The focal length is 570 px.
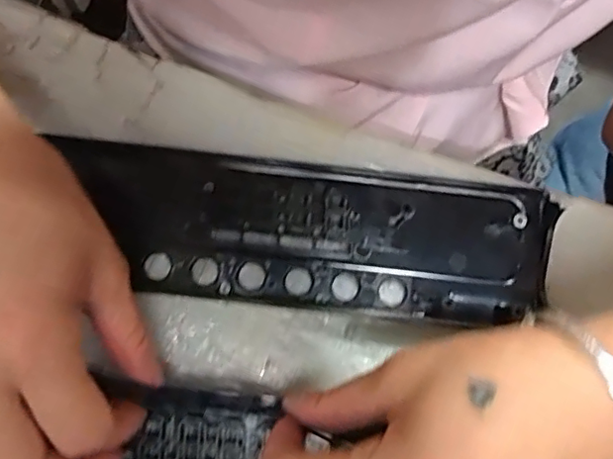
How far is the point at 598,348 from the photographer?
173mm

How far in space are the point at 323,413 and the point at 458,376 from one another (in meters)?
0.059

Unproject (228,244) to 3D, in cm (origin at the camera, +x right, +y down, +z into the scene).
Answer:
(-3.7, 0.7, 26.7)

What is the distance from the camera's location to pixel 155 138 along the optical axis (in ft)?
0.909

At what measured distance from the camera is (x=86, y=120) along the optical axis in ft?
0.897

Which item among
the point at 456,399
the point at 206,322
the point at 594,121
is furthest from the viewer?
the point at 594,121

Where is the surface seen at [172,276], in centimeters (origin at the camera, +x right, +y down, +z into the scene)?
(-6.2, 2.2, 26.5)

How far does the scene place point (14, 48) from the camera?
281 mm

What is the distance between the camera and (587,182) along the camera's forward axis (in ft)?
2.074

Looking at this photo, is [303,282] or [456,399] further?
[303,282]

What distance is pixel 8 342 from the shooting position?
0.169 metres

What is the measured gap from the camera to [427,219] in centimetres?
27.1

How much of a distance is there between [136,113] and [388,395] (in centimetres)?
18.1

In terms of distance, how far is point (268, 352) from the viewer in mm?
262

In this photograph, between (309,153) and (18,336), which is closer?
(18,336)

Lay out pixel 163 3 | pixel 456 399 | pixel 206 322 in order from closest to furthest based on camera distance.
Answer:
pixel 456 399, pixel 206 322, pixel 163 3

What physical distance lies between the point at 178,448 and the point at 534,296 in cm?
17.3

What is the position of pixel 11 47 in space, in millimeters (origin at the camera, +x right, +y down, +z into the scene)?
(-146, -90, 281)

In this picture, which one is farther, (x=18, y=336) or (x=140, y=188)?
(x=140, y=188)

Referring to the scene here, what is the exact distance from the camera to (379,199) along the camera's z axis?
0.881ft

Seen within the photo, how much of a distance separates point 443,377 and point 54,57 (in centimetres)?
23.8

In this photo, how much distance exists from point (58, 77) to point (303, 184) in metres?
0.132

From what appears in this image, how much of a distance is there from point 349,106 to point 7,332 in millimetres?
216
